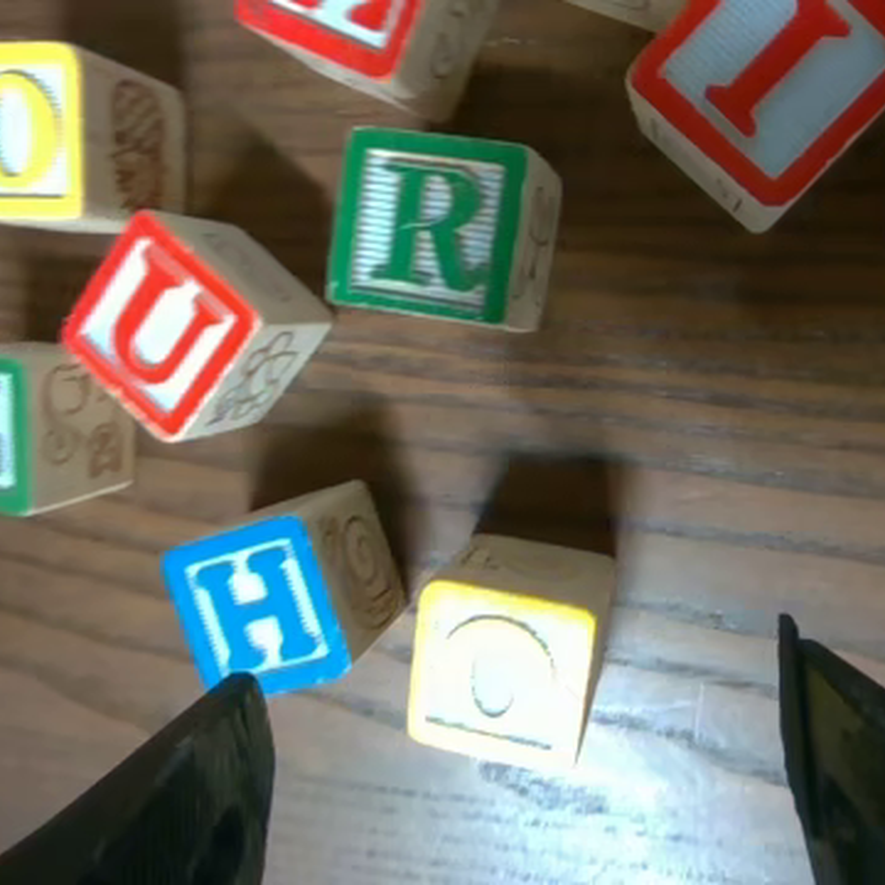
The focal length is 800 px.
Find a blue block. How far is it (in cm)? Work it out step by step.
Position in the image: (244, 576)
Endpoints: (230, 532), (283, 691)
Span in pixels = sqrt((283 - 230)^2 + (691 - 532)^2) = 168 px
Physical span ≈ 3.0 cm
Depth = focal length * physical span / span in pixels = 800 * 3.0 / 168 = 14.3 cm
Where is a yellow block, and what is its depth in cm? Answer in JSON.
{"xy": [8, 84], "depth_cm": 13.7}
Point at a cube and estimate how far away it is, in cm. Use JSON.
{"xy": [57, 124], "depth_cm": 13.6}
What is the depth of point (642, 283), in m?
0.147
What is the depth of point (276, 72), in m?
0.157
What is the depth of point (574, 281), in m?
0.150
